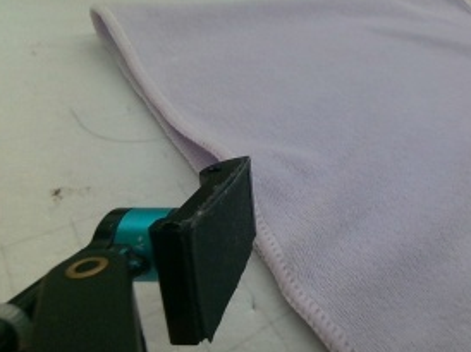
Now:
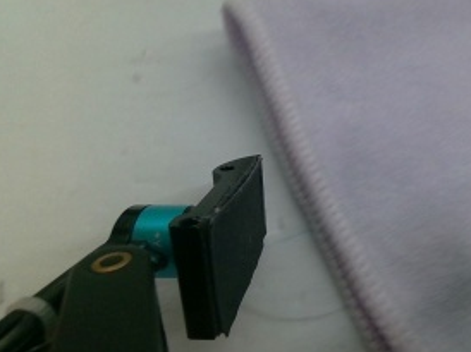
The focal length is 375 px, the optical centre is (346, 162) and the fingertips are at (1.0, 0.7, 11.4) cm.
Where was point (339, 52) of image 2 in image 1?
[180, 48]
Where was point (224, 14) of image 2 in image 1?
[92, 15]
